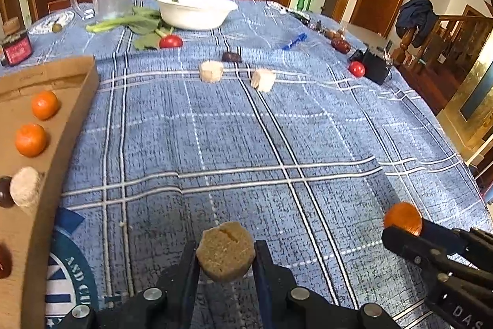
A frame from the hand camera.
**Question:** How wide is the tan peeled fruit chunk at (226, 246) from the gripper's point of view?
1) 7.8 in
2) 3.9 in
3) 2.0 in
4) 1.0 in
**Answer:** 4)

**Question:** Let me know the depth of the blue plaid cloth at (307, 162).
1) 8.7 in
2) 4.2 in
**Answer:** 1)

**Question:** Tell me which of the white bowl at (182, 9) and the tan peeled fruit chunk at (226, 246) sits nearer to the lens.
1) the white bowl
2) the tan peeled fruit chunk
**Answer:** 2)

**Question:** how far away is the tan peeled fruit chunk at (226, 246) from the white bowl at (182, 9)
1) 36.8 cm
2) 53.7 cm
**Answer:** 1)

